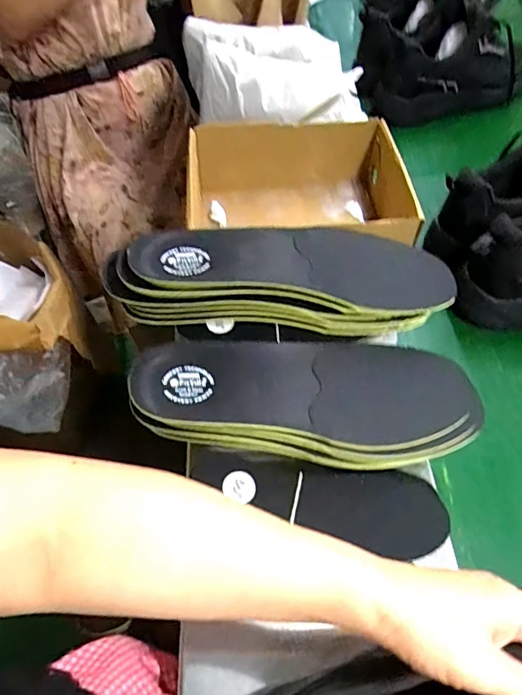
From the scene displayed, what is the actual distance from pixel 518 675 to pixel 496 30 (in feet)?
3.026

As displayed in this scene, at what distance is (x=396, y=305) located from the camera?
0.440m

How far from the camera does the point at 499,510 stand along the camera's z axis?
47.5 cm

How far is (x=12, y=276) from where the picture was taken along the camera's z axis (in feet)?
3.595

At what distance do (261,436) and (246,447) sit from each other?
2.9 centimetres

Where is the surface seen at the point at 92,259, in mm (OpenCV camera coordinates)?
(-361, -188, 1033)

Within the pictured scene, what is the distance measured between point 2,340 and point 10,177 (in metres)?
0.526

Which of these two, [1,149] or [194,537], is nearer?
[194,537]

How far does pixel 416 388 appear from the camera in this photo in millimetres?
429

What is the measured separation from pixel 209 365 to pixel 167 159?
72.4cm

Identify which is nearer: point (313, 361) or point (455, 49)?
point (313, 361)

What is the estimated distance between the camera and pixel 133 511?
0.814 ft

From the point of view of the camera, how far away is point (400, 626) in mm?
245

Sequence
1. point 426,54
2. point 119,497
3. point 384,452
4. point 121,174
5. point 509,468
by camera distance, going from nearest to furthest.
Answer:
point 119,497 → point 384,452 → point 509,468 → point 426,54 → point 121,174

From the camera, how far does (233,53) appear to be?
0.679 meters

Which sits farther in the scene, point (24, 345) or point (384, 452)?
point (24, 345)

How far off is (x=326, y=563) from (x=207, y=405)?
0.565ft

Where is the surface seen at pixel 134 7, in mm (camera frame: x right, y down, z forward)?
(-249, -671, 954)

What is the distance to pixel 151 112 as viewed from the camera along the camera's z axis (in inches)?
38.09

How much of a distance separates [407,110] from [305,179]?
0.325 metres

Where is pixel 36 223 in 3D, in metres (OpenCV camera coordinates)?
(-0.612, -0.339, 1.317)

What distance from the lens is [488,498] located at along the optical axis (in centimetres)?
48.1

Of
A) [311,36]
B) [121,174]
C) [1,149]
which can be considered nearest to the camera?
[311,36]
